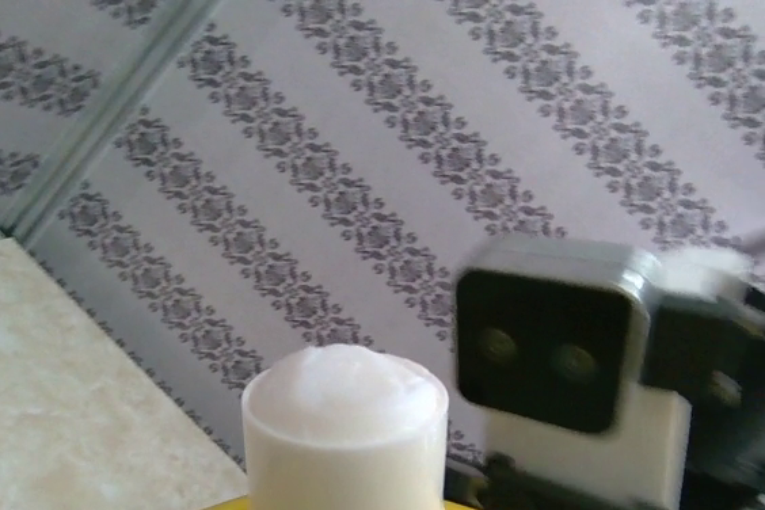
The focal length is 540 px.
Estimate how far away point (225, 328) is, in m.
0.742
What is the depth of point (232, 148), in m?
0.683
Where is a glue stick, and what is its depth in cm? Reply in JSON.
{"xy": [345, 421], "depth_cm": 5.4}
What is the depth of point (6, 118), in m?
0.580
